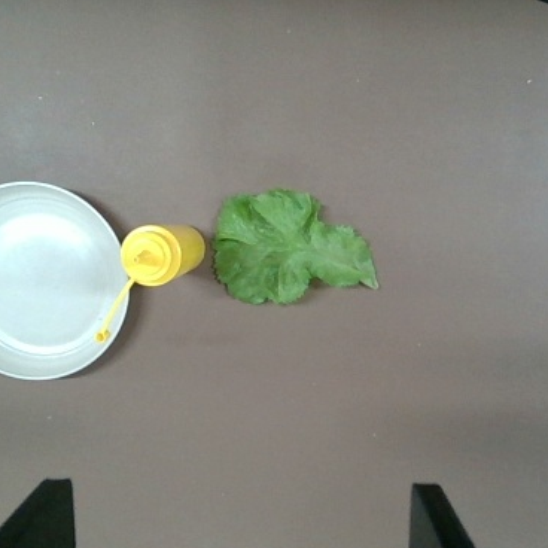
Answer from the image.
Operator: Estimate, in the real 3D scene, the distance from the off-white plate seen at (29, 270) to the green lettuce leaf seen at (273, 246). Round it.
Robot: 0.25 m
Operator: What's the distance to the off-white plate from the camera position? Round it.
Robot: 0.59 m
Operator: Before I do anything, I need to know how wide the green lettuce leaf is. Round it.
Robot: 0.14 m
